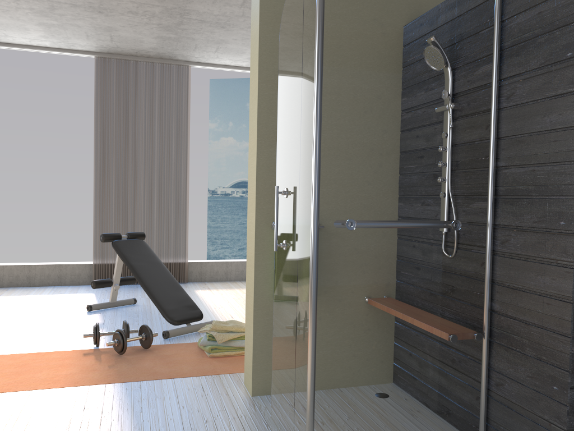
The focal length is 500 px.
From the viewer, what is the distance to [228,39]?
5249 millimetres

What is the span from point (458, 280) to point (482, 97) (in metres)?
0.79

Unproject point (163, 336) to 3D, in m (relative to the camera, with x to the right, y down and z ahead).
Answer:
(-0.95, 0.93, 3.83)

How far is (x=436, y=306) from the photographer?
211cm

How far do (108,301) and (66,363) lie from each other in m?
1.95

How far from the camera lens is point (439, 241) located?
6.90ft

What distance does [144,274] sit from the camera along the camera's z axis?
428cm

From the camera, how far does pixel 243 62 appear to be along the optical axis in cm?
611

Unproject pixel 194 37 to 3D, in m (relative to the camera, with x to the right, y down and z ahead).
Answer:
(-0.97, -1.86, 5.20)

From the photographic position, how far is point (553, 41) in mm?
1890

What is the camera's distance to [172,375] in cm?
306

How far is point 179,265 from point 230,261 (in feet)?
2.20

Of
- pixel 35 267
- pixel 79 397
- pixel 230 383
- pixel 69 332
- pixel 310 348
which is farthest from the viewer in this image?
pixel 35 267

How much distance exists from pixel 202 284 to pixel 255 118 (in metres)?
3.89

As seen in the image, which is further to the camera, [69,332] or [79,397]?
[69,332]

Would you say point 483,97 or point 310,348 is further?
point 483,97

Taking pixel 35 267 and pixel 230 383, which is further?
pixel 35 267

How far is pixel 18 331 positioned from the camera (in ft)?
13.0

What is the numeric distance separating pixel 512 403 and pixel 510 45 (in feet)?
4.94

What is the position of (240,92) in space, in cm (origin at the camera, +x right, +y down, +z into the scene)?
(-344, -903, 3649)

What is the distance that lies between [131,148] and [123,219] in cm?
87

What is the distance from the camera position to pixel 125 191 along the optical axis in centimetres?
604

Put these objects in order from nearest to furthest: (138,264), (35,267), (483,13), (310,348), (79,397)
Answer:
1. (310,348)
2. (483,13)
3. (79,397)
4. (138,264)
5. (35,267)
